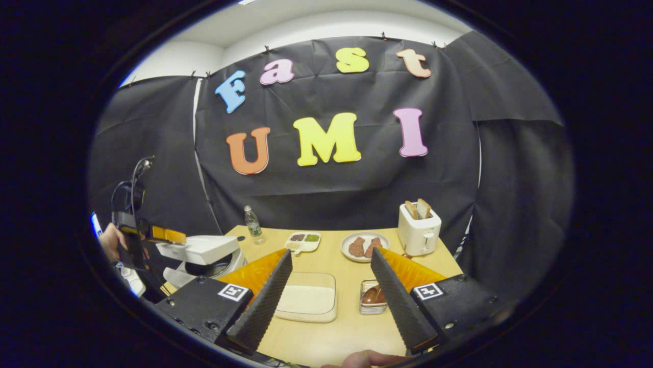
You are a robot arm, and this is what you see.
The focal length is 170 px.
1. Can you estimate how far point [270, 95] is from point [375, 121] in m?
About 0.661 m
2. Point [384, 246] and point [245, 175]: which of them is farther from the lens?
Point [245, 175]
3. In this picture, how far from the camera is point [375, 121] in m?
About 0.813 m
